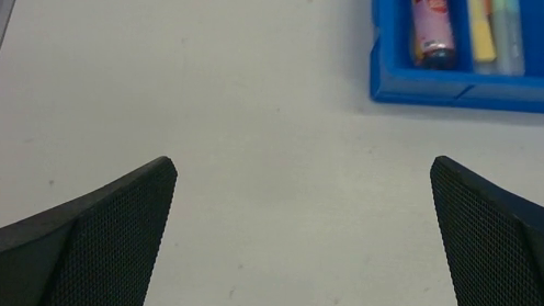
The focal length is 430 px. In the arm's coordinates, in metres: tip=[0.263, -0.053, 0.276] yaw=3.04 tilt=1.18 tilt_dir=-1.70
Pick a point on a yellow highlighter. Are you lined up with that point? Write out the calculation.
Yellow highlighter: at (482, 37)
Going straight down, the gripper lands at: (286, 238)
Offset right in the image ≈ 0.195 m
Offset up in the image ≈ 0.199 m
Image right, in the arm's axes = (cos(yaw), sin(yaw)) = (cos(3.04), sin(3.04)) = (-0.995, 0.101)
Image up, in the arm's axes = (-sin(yaw), cos(yaw)) = (-0.101, -0.995)
Move = offset right × image right + offset up × image up = 0.195 × (-0.995, 0.101) + 0.199 × (-0.101, -0.995) = (-0.214, -0.178) m
New position = tip + move = (0.263, -0.053) + (-0.214, -0.178) = (0.049, -0.231) m
Distance to move = √((-0.214)² + (-0.178)²) = 0.278 m
Lined up (within 0.02 m)? 0.278 ≥ 0.02, so no
